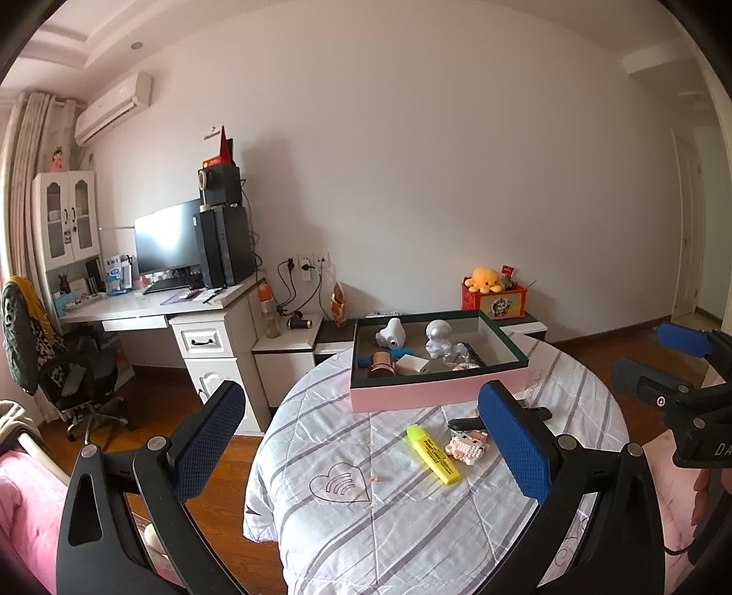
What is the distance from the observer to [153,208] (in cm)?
137.4

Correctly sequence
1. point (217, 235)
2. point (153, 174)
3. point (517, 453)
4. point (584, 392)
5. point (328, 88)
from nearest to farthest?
point (517, 453)
point (584, 392)
point (217, 235)
point (328, 88)
point (153, 174)

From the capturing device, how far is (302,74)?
1168 mm

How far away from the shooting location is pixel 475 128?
1249 millimetres

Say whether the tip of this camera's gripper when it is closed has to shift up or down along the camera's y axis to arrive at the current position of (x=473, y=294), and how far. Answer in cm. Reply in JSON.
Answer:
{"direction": "up", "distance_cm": 6.9}

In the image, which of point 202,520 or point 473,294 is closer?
point 202,520

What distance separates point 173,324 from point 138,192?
3.615ft

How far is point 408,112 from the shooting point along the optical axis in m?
1.237

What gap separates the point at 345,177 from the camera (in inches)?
52.98

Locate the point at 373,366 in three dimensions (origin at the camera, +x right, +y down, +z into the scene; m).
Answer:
(0.023, 0.102, 0.433)

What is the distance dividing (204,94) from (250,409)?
1.808 metres

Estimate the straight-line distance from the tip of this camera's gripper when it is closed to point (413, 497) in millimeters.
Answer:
211

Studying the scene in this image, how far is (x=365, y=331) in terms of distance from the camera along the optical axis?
1.926 ft

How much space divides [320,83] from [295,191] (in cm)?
64.5

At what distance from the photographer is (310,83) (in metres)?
1.188

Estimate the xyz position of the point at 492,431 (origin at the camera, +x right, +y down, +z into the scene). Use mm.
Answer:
(50, 49, 90)

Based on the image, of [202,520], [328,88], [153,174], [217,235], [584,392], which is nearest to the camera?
[584,392]

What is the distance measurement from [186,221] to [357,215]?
0.921 m

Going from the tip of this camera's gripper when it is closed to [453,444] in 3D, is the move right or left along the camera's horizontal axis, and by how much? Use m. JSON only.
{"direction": "right", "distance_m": 0.112}

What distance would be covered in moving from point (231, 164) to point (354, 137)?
2.085ft

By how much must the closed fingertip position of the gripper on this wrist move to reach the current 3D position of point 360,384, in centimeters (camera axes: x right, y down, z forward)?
(0.3, 8.2, 25.2)

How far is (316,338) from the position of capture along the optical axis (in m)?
1.312

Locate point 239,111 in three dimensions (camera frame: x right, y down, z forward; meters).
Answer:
(-0.676, -1.068, 1.227)

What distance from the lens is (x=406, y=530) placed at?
0.200 meters

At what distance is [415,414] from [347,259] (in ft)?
3.824

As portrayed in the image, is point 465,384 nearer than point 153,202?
Yes
